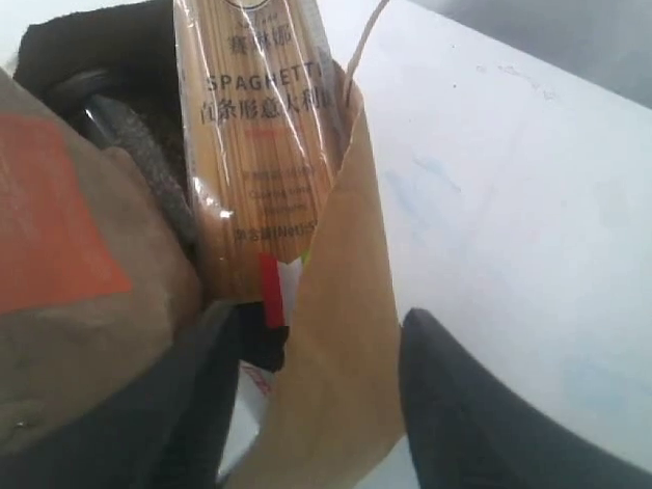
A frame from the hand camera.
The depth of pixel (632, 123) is 0.491 m.
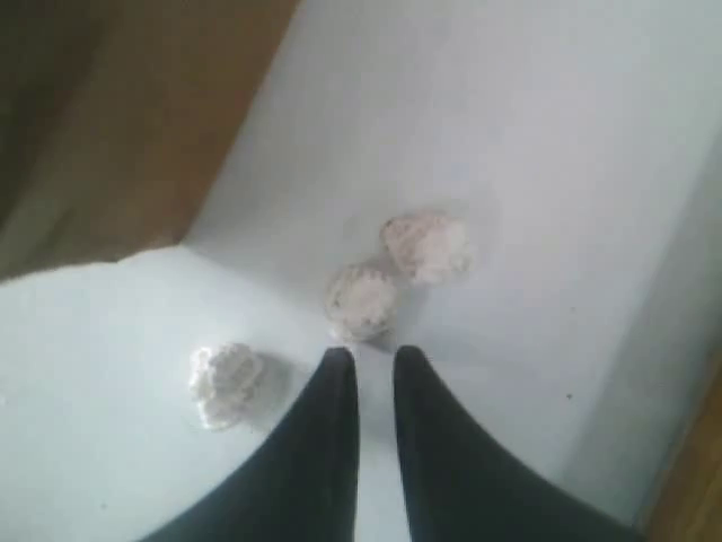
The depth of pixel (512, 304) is 0.131 m.
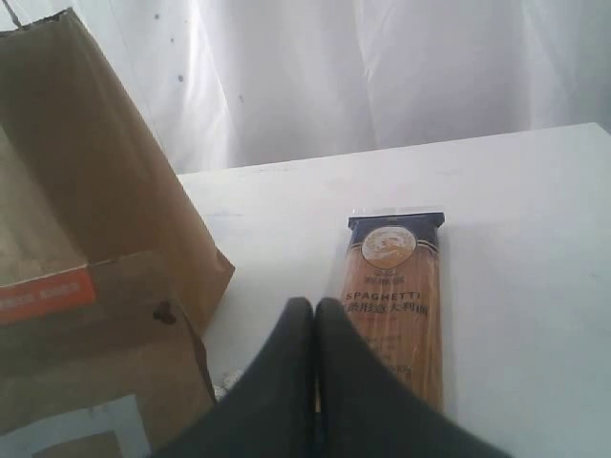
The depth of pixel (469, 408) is 0.309 m.
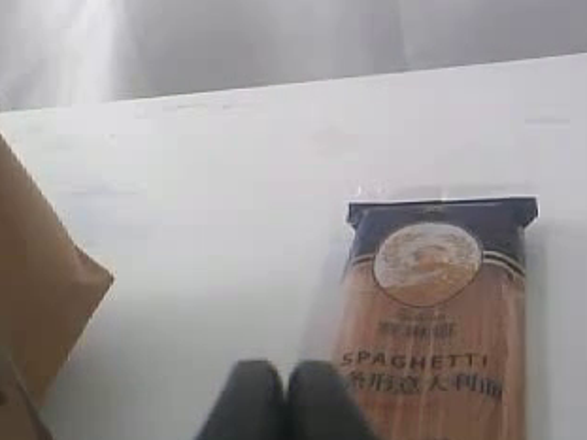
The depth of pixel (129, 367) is 0.452 m.
